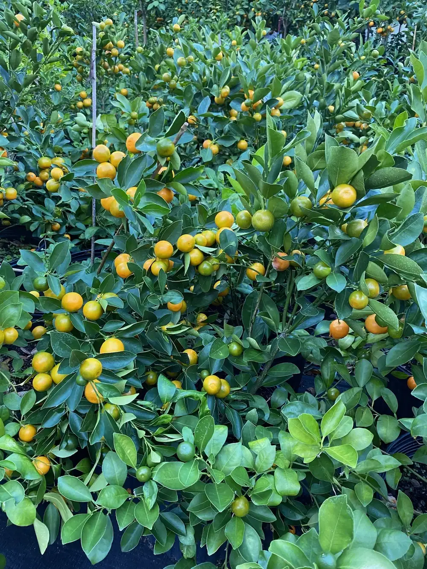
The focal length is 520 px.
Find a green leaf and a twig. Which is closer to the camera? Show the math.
Green leaf: pixel (335, 524), depth ≈ 70.0 cm
Twig: pixel (175, 143), depth ≈ 111.6 cm
Comparison: 70.0 < 111.6
Answer: green leaf
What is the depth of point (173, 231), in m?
1.125
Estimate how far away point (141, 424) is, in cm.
103.0
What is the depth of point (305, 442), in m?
0.856
